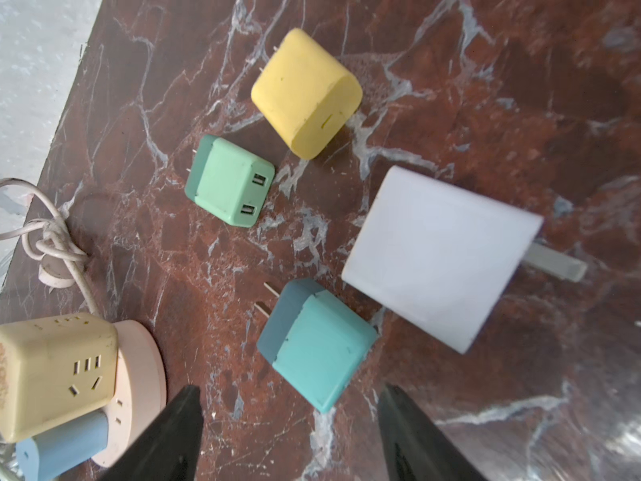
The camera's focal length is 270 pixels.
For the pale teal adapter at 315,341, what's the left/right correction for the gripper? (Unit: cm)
About 1 centimetre to the right.
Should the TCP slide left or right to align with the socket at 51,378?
Confirmed: left.
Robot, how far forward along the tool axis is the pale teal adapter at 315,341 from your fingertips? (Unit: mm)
Something like 29 millimetres.
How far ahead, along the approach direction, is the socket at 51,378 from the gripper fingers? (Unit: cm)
The socket at 51,378: 5 centimetres.
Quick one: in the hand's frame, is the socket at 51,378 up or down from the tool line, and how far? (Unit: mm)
It's 59 millimetres down.
